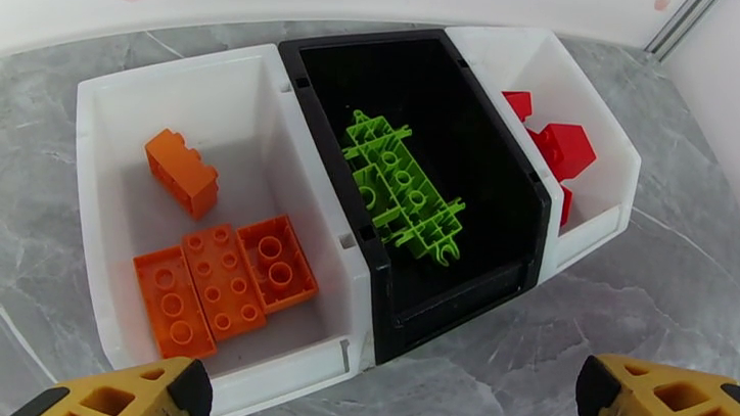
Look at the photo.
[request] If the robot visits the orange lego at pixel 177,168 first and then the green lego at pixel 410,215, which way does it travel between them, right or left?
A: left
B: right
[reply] B
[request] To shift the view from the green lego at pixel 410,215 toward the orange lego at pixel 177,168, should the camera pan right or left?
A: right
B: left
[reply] B
